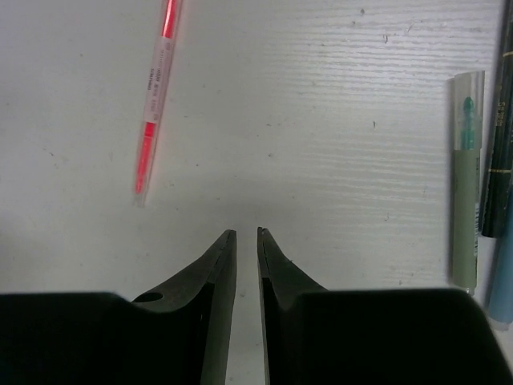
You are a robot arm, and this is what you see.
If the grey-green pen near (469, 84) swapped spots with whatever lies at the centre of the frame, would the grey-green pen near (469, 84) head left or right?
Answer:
Left
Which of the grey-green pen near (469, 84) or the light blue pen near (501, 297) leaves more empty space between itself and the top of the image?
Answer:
The light blue pen
